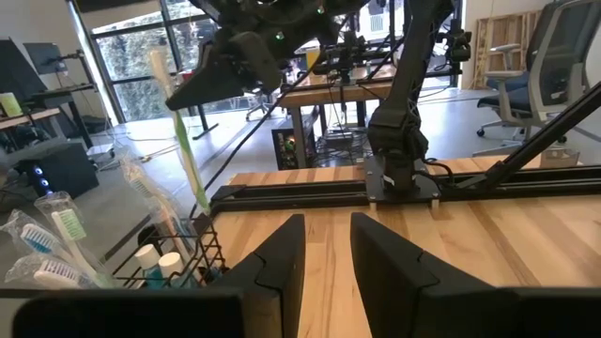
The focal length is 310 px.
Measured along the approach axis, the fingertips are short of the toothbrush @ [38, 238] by 4.8in.
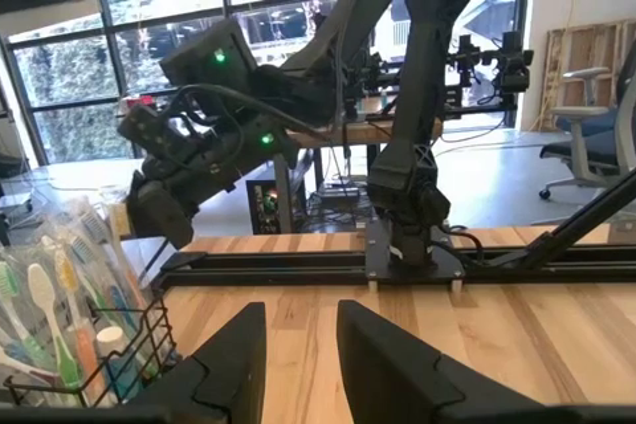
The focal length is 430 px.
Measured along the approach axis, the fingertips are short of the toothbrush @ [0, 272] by 7.6in.
